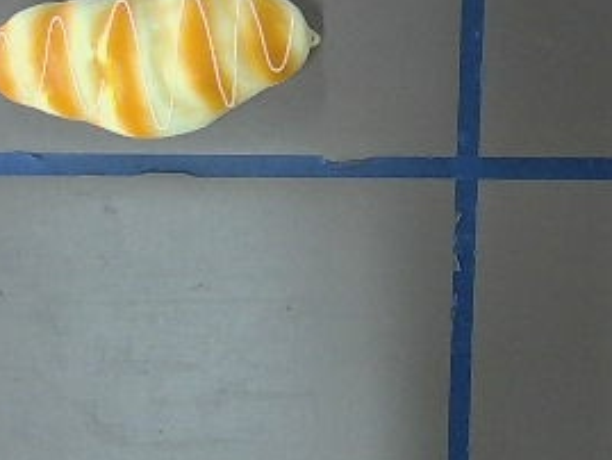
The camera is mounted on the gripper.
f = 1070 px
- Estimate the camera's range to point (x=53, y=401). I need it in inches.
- ~19.6 inches
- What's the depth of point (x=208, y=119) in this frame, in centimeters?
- ~44.5 centimeters
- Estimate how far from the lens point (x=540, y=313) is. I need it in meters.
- ~0.478 meters
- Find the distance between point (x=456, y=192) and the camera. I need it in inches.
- ~18.5 inches
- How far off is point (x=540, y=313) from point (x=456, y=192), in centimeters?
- ~6.8 centimeters
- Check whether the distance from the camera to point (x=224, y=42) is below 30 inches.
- Yes
